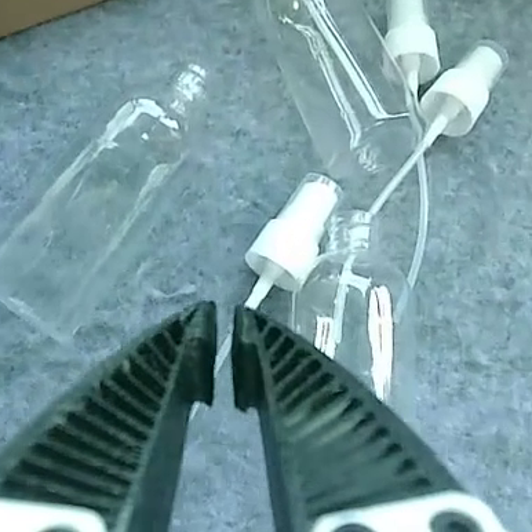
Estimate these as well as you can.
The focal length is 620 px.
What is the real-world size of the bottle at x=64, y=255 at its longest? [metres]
0.118 meters
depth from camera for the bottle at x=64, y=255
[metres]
0.234 meters
